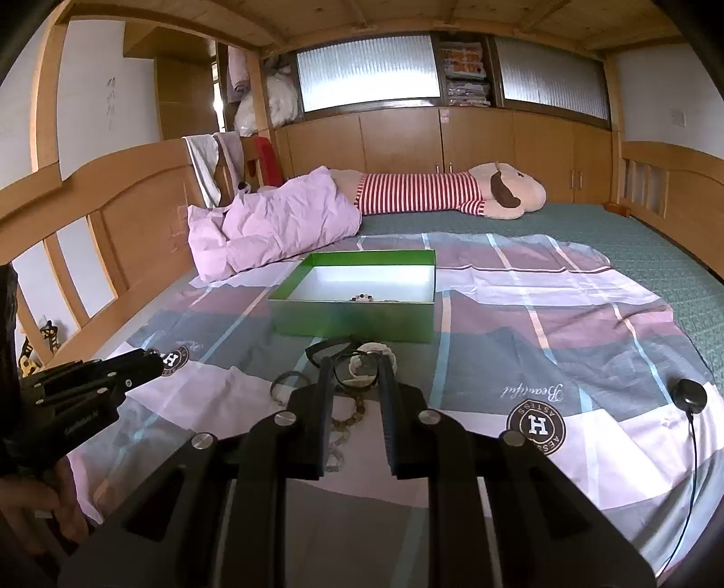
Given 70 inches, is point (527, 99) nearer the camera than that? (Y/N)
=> Y
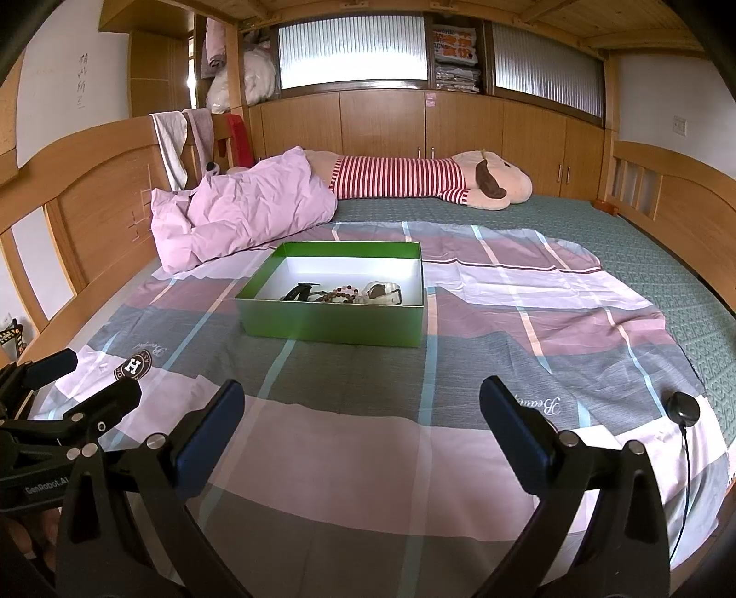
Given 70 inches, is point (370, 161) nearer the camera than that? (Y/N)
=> Y
